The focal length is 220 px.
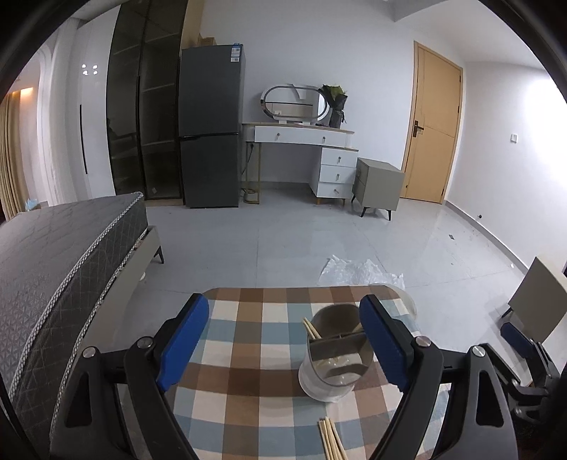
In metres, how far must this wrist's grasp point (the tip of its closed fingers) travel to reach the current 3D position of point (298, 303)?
0.448

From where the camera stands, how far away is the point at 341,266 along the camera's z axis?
1248mm

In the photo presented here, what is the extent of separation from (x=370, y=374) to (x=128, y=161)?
2257mm

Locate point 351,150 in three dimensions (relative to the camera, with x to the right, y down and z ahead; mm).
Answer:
(603, -796, 1739)

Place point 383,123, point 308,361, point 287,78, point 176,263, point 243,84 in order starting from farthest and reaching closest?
point 383,123, point 287,78, point 243,84, point 176,263, point 308,361

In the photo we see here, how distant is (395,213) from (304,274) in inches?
56.76

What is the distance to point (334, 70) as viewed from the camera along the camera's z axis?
166.4 cm

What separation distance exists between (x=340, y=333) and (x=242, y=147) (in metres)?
1.879

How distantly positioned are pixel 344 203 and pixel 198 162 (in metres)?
1.437

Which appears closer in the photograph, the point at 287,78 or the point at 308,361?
the point at 308,361

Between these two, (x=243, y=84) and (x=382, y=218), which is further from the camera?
(x=382, y=218)

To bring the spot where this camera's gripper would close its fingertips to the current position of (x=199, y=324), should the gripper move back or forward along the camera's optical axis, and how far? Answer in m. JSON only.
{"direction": "back", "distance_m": 0.030}

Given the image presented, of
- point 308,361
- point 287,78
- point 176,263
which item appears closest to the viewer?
point 308,361

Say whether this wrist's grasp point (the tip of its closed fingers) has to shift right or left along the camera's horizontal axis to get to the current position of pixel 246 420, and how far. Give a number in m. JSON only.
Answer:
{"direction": "left", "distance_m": 0.066}

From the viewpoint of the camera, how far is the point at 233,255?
1.297 meters

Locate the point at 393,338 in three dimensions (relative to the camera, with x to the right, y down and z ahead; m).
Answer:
(0.045, 0.039, 0.074)

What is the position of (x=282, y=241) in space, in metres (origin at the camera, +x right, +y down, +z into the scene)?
(-0.005, 0.002, 1.463)

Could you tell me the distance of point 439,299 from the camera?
1.024 meters

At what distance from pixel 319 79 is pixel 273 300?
215.1cm

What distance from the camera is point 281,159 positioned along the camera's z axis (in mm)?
2194

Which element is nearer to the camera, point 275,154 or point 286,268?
point 286,268

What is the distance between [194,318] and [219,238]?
1.409 m

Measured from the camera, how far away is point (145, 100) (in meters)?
1.293

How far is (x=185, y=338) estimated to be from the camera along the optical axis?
8.3 centimetres

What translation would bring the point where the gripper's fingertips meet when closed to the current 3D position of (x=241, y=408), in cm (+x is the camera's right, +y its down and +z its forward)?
(-7.6, 27.5, 18.3)

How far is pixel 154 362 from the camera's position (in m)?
0.062

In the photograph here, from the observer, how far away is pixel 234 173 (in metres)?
1.700
